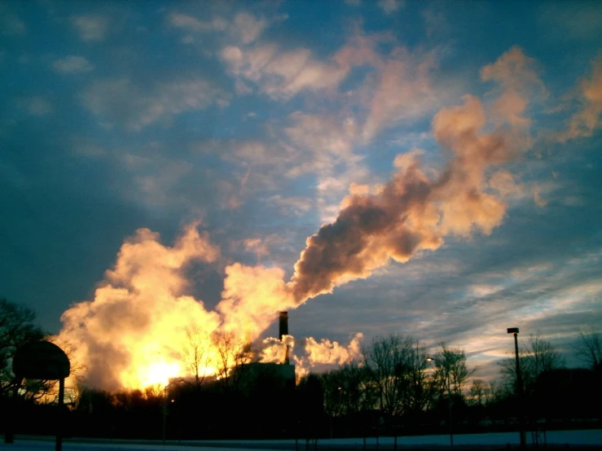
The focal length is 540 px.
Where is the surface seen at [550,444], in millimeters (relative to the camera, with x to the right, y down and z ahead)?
(20070, 17676, 43812)

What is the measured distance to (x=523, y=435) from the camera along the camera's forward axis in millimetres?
30656

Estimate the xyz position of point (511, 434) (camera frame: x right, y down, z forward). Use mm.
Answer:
(26681, 26423, 68812)

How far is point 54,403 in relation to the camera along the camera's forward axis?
75375 millimetres

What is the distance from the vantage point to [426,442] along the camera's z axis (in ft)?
183

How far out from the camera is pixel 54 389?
7306 centimetres

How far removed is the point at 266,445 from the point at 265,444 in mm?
2383

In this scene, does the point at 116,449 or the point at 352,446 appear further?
the point at 352,446

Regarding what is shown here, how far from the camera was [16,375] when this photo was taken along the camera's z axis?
21531 mm

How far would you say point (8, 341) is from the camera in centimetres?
6494

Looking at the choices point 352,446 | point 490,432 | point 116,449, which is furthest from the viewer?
point 490,432

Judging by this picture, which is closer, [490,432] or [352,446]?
[352,446]

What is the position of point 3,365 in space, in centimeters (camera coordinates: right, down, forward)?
(-3463, 1637, 6338)

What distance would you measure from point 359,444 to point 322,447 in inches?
171

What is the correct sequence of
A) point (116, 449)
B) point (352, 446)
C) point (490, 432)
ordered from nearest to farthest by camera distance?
point (116, 449) → point (352, 446) → point (490, 432)

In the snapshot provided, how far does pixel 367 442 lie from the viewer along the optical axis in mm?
62125

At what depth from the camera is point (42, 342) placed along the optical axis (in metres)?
21.1

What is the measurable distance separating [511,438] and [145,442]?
4881cm

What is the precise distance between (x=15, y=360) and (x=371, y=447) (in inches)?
1438

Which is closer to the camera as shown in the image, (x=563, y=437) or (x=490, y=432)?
(x=563, y=437)

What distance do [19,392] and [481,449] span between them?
57199 mm

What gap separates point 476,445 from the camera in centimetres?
4597

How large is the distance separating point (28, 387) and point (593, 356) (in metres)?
71.5
